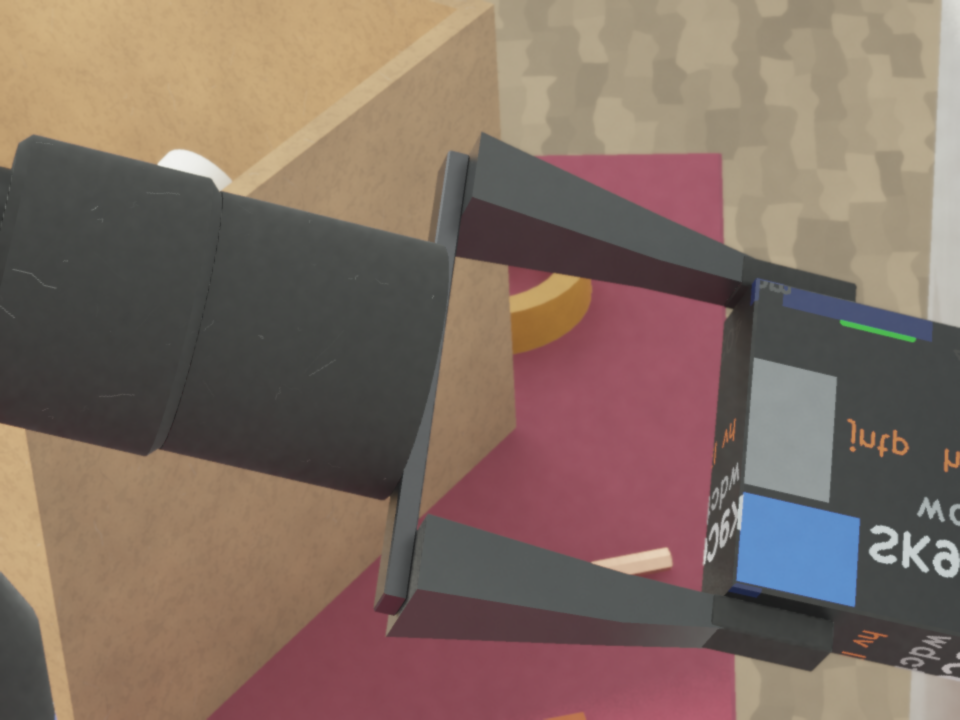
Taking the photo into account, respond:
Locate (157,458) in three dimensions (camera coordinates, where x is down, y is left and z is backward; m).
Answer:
(0.037, 0.122, -1.166)

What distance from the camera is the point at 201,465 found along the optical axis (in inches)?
46.96

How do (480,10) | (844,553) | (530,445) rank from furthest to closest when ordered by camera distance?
(530,445)
(480,10)
(844,553)

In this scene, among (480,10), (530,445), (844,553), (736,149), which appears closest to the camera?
(844,553)

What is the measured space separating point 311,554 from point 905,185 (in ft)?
5.707

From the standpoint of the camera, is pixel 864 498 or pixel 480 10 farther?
pixel 480 10

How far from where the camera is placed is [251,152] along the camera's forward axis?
139.1 cm

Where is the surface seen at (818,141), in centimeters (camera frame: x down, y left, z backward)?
(-21.4, -33.1, -300.8)

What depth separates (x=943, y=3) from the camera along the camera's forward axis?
152.9 centimetres

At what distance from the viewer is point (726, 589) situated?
2.527 ft

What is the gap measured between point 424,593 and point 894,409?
0.142 m

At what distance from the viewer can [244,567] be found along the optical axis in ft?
4.074

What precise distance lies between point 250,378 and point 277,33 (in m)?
0.615

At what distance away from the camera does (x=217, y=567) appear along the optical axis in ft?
4.018

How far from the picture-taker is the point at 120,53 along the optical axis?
140.8 centimetres

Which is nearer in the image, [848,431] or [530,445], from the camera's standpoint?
[848,431]

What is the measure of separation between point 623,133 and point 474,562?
231.0cm

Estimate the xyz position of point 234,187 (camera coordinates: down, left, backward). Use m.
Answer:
(-0.066, 0.093, -1.168)

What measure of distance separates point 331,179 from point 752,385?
44.2 centimetres

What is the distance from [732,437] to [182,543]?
0.444 metres

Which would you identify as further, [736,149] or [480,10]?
[736,149]

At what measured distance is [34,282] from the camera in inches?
28.75

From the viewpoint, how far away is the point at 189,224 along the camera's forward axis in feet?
2.441
